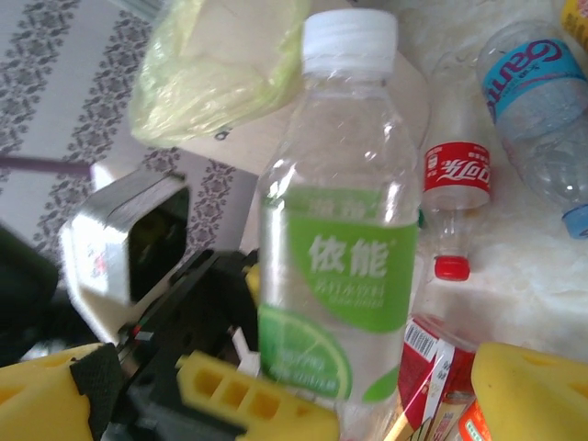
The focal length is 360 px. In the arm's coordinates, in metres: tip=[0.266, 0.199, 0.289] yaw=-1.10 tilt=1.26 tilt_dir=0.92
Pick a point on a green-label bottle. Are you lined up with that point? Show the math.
Green-label bottle: pixel (335, 239)
Where the gripper would land if lowered vertically: right of the image
Offset right in the image ~ 0.003 m
Offset up in the image ~ 0.040 m
Image right, in the arm's axes = (cos(yaw), sin(yaw)) = (cos(-1.10), sin(-1.10)) = (0.454, -0.891)
Image up, in the arm's axes = (-sin(yaw), cos(yaw)) = (0.891, 0.454)
Move = offset right * image right + offset up * image up = 0.003 * (0.454, -0.891) + 0.040 * (0.891, 0.454) = (0.037, 0.015) m
Goal = tip + move = (0.266, 0.199) + (0.037, 0.015) = (0.303, 0.214) m
Distance to move = sqrt(0.037**2 + 0.015**2) = 0.040 m
Lined up (within 0.02 m)? 0.040 >= 0.02, so no
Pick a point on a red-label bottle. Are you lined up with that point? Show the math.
Red-label bottle: pixel (457, 197)
Where the gripper would land if lowered vertically: right of the image
Offset right in the image ~ -0.050 m
Offset up in the image ~ 0.185 m
Image right, in the arm's axes = (cos(yaw), sin(yaw)) = (cos(-1.10), sin(-1.10)) = (0.454, -0.891)
Image up, in the arm's axes = (-sin(yaw), cos(yaw)) = (0.891, 0.454)
Move = offset right * image right + offset up * image up = -0.050 * (0.454, -0.891) + 0.185 * (0.891, 0.454) = (0.142, 0.129) m
Goal = tip + move = (0.266, 0.199) + (0.142, 0.129) = (0.408, 0.328) m
Distance to move = sqrt(0.142**2 + 0.129**2) = 0.192 m
Lined up (within 0.02 m)? 0.192 >= 0.02, so no
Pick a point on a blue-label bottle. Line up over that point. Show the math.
Blue-label bottle: pixel (537, 101)
Where the gripper would land if lowered vertically: right of the image
Offset right in the image ~ 0.045 m, ignoring height (the point only appears left of the landing spot because of the viewpoint)
Offset up in the image ~ 0.210 m
Image right, in the arm's axes = (cos(yaw), sin(yaw)) = (cos(-1.10), sin(-1.10)) = (0.454, -0.891)
Image up, in the arm's axes = (-sin(yaw), cos(yaw)) = (0.891, 0.454)
Move = offset right * image right + offset up * image up = 0.045 * (0.454, -0.891) + 0.210 * (0.891, 0.454) = (0.208, 0.055) m
Goal = tip + move = (0.266, 0.199) + (0.208, 0.055) = (0.474, 0.254) m
Distance to move = sqrt(0.208**2 + 0.055**2) = 0.215 m
Lined up before the move (within 0.02 m)? 0.215 >= 0.02, so no
